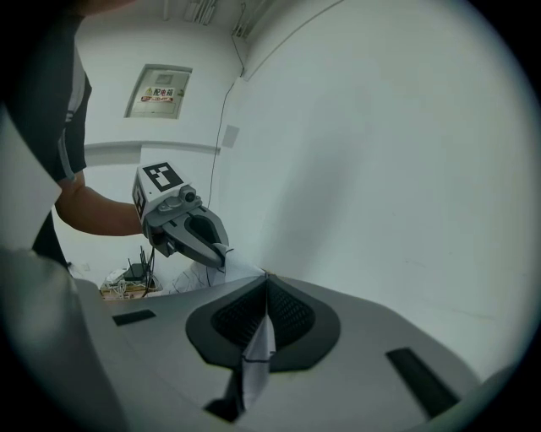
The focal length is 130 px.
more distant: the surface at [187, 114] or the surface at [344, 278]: the surface at [187, 114]
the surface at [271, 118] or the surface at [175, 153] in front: the surface at [271, 118]
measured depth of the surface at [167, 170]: 17.4 cm
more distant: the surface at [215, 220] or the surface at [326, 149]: the surface at [326, 149]
